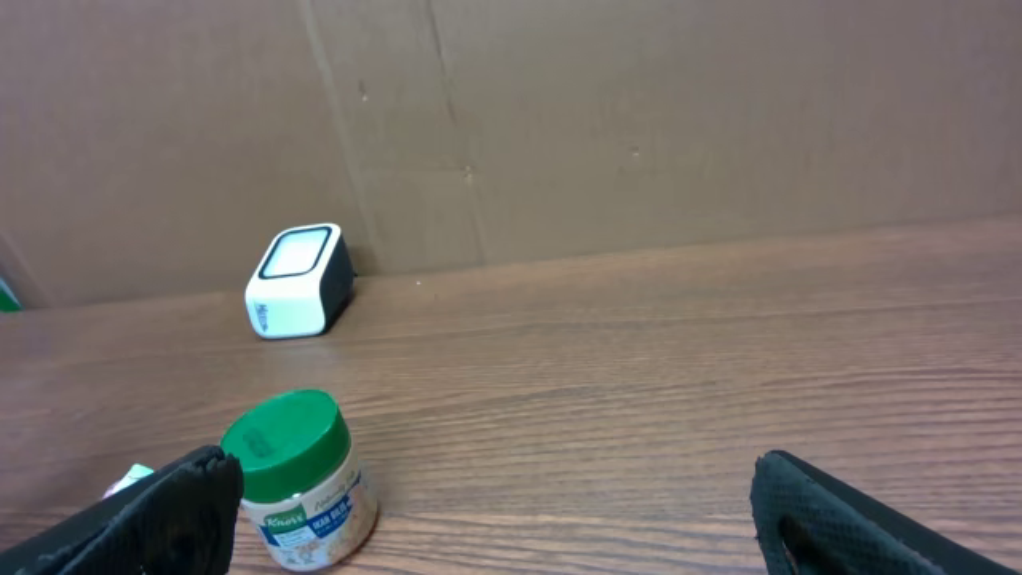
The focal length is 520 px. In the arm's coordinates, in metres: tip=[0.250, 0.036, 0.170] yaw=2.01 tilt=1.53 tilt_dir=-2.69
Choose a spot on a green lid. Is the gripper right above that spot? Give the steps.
Green lid: pixel (289, 440)
Where the gripper would land: below the picture
Error right in the picture ≈ -0.139 m
Error up in the picture ≈ 0.140 m
Picture right, in the arm's axes = (cos(yaw), sin(yaw)) = (cos(2.01), sin(2.01)) = (-0.425, 0.905)
Picture up, in the arm's axes = (-sin(yaw), cos(yaw)) = (-0.905, -0.425)
Move = error right × picture right + error up × picture up = -0.139 × (-0.425, 0.905) + 0.140 × (-0.905, -0.425) = (-0.068, -0.185) m
New position = tip + move = (0.250, 0.036) + (-0.068, -0.185) = (0.182, -0.149) m
Distance to move = √((-0.068)² + (-0.185)²) = 0.197 m
Lined up (within 0.02 m)? 0.197 ≥ 0.02, so no
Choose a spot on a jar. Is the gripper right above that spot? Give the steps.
Jar: pixel (310, 497)
Where the gripper would land: below the picture
Error right in the picture ≈ -0.129 m
Error up in the picture ≈ 0.123 m
Picture right, in the arm's axes = (cos(yaw), sin(yaw)) = (cos(2.01), sin(2.01)) = (-0.425, 0.905)
Picture up, in the arm's axes = (-sin(yaw), cos(yaw)) = (-0.905, -0.425)
Move = error right × picture right + error up × picture up = -0.129 × (-0.425, 0.905) + 0.123 × (-0.905, -0.425) = (-0.056, -0.169) m
New position = tip + move = (0.250, 0.036) + (-0.056, -0.169) = (0.194, -0.133) m
Distance to move = √((-0.056)² + (-0.169)²) = 0.178 m
Lined up (within 0.02 m)? 0.178 ≥ 0.02, so no
